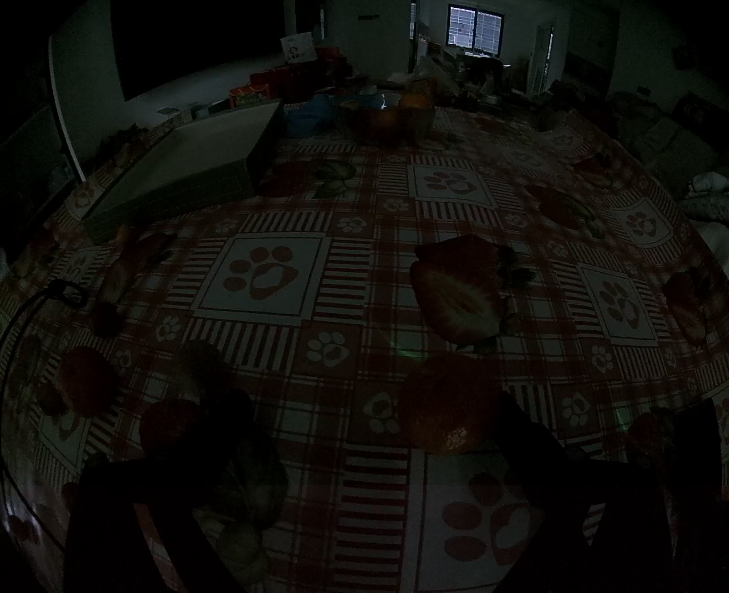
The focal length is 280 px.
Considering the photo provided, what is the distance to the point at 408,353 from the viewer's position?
0.397 feet

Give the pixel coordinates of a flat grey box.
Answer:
(192, 169)

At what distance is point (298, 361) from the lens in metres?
0.12

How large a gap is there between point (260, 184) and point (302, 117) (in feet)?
0.46

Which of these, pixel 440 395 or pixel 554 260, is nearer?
pixel 440 395

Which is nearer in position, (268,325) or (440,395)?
(440,395)

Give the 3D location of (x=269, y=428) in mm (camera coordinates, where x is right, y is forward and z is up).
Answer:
(-39, 99, -48)

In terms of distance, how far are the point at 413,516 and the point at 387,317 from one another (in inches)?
3.41

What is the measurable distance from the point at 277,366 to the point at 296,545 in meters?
0.07

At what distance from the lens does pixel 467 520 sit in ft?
0.25

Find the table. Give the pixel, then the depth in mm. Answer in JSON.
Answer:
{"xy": [356, 484], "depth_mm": 87}

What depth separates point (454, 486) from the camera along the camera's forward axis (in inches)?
3.38

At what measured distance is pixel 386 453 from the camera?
9.5cm

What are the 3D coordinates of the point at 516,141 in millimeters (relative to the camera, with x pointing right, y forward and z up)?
(217, 326, 240)

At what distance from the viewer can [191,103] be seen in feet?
3.83

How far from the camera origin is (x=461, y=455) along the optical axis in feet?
0.31

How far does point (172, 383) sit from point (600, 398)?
0.686 ft

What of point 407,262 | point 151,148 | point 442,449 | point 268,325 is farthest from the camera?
point 151,148

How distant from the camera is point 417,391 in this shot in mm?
87
